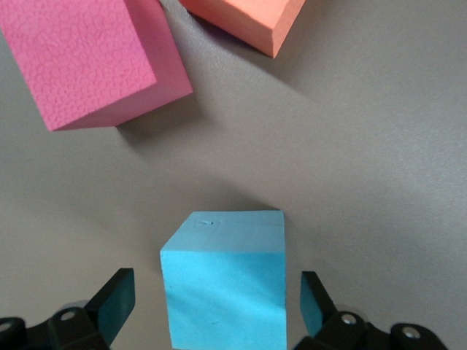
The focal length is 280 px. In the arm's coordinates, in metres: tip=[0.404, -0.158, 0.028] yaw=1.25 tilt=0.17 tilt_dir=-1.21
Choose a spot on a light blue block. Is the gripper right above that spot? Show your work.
Light blue block: at (222, 285)
Spot straight below the gripper: (218, 284)
Error right in the image ~ 0.008 m
Error up in the image ~ 0.016 m
Image right, in the arm's axes = (cos(yaw), sin(yaw)) = (cos(1.25), sin(1.25)) = (0.315, 0.949)
Image up, in the arm's axes = (-sin(yaw), cos(yaw)) = (-0.949, 0.315)
Move = error right * image right + error up * image up = 0.008 * (0.315, 0.949) + 0.016 * (-0.949, 0.315) = (-0.013, 0.013) m
New position = tip + move = (0.404, -0.158) + (-0.013, 0.013) = (0.391, -0.145) m
Length of the move = sqrt((-0.013)**2 + 0.013**2) = 0.018 m
Lined up (within 0.02 m)? 0.018 < 0.02, so yes
